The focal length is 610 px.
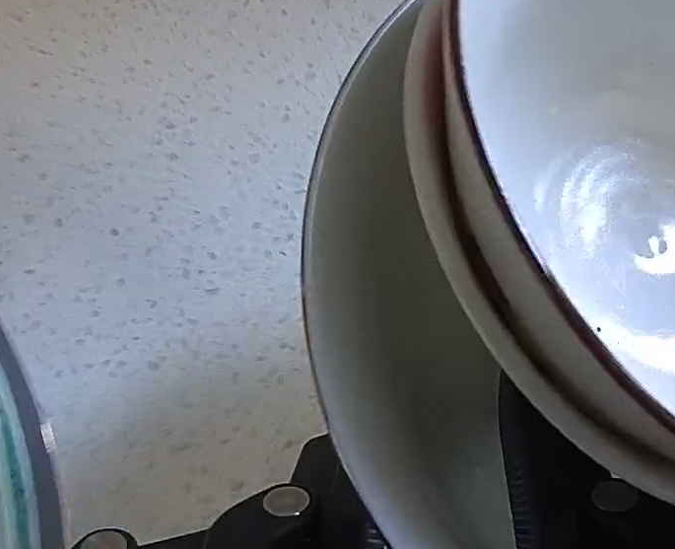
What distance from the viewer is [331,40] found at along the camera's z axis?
23.2cm

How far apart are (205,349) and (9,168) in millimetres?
108

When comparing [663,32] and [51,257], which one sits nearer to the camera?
[663,32]

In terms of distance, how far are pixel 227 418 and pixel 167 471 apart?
0.086 feet

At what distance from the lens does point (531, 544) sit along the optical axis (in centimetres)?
7.4

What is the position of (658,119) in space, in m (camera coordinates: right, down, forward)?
(0.063, -0.031, 0.106)

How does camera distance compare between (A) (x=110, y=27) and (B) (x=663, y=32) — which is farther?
(A) (x=110, y=27)

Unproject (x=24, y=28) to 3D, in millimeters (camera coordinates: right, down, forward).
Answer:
(-145, -104, 229)

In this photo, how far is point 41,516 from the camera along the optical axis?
169 millimetres

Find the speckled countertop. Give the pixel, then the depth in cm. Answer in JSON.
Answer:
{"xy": [124, 10], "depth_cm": 23.3}

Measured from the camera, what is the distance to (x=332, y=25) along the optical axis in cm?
23.4

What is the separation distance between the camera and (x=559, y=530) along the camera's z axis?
74mm

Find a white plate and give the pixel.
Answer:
(390, 345)

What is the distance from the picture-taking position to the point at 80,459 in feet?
0.58

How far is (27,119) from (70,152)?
0.093ft

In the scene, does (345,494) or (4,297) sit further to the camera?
(4,297)

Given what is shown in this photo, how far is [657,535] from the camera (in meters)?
0.07

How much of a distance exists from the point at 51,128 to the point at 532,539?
0.22 m

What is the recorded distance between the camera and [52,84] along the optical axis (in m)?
0.22
